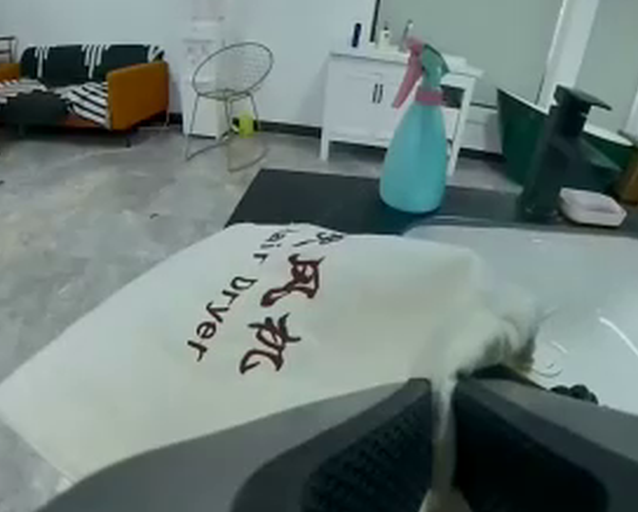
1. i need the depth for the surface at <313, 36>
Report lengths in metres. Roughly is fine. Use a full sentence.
From where the picture was taken, the surface at <313, 36> is about 2.4 m away.
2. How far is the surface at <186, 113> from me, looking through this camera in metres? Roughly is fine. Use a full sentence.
The z-distance from the camera to the surface at <186, 113> is 2.6 m.
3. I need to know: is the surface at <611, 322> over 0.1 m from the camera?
Yes.
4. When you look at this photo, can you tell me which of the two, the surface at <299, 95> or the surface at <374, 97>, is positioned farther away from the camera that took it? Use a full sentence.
Of the two, the surface at <299, 95> and the surface at <374, 97>, the farther is the surface at <299, 95>.
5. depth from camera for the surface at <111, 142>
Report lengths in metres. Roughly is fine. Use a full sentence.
The surface at <111, 142> lies at roughly 2.6 m from the camera.
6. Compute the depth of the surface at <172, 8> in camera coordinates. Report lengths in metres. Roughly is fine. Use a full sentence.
From where the picture was taken, the surface at <172, 8> is about 2.4 m away.
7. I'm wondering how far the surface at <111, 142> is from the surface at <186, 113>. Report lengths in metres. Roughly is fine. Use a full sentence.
Measured point to point, the surface at <186, 113> and the surface at <111, 142> are 0.6 m apart.
